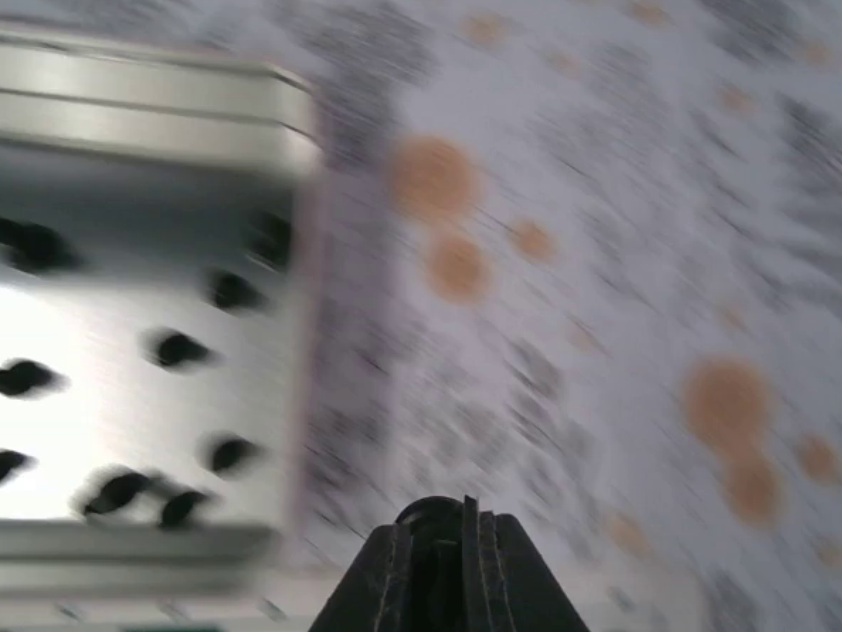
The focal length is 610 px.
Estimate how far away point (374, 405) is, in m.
0.26
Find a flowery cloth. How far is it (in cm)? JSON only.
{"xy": [676, 323], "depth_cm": 28.6}
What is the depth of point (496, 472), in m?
0.26
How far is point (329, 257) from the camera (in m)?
0.26
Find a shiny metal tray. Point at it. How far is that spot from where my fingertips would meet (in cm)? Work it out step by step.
Where the fingertips would meet: pixel (447, 553), depth ≈ 9.5 cm
Shiny metal tray: pixel (75, 172), depth ≈ 24.1 cm
Ahead = object depth - fingertip depth = 24.1 - 9.5 = 14.6 cm
Right of the fingertips ≈ -14.5 cm
Down from the fingertips ≈ -10.0 cm
Distance = √(ahead² + right² + down²) = √(14.6² + (-14.5)² + (-10.0)²) = 22.9 cm
